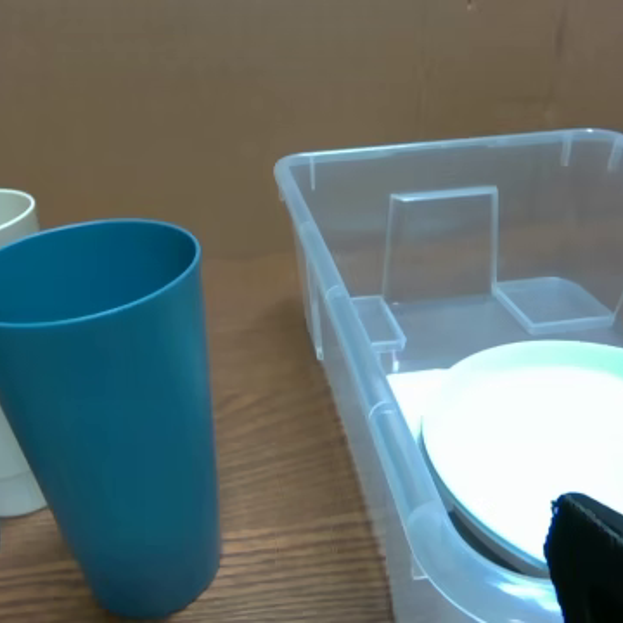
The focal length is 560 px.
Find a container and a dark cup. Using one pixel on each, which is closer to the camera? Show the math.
Container: at (485, 243), depth: about 48.1 cm
Dark cup: at (80, 293), depth: about 25.3 cm
Comparison: 25.3 < 48.1
Answer: dark cup
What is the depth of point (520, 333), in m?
0.447
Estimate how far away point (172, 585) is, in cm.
25.2
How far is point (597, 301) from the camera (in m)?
0.476
